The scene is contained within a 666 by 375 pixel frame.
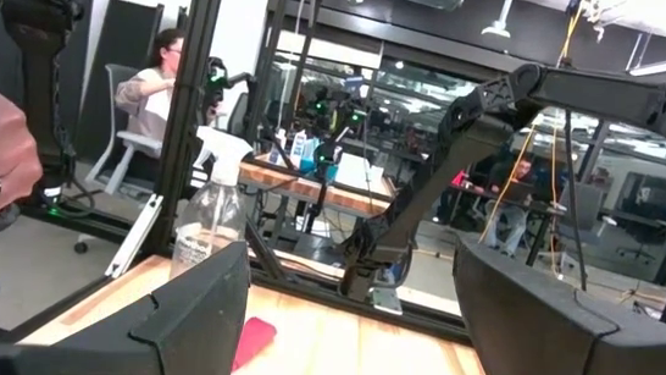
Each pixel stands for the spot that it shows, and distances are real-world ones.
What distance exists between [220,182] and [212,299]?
17.09 inches

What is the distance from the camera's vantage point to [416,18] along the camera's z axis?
14.268ft

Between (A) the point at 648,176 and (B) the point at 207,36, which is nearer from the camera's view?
(B) the point at 207,36

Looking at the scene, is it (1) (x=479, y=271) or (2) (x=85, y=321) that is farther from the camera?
(2) (x=85, y=321)

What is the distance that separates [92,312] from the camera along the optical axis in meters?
0.481

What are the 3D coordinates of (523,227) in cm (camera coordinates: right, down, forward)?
(203.8, 43.1, 428.6)

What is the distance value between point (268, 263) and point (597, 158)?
498.7 centimetres

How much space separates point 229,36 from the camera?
10.651 ft

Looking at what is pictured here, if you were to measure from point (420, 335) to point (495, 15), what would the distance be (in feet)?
14.357

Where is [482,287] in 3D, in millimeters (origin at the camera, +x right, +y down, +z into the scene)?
(34, 23, 90)

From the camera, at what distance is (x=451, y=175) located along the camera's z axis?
1.819 ft

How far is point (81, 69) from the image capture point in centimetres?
318.5

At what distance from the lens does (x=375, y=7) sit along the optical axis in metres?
4.400

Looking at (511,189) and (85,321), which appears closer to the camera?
(85,321)

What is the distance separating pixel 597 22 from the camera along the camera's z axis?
397.8cm

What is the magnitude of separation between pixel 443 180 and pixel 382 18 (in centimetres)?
427.2

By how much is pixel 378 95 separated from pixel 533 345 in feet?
15.041

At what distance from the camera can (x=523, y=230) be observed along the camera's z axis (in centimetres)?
429.6

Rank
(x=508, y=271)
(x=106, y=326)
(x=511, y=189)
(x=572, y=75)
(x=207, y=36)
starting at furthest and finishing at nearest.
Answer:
(x=511, y=189) > (x=207, y=36) > (x=572, y=75) > (x=508, y=271) > (x=106, y=326)

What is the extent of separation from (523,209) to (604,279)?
1361mm

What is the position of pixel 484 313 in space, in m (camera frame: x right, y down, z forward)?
(0.034, 0.028, 0.089)

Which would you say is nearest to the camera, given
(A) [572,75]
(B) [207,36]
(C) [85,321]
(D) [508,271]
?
(D) [508,271]

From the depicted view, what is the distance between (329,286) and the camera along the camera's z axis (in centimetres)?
71.8
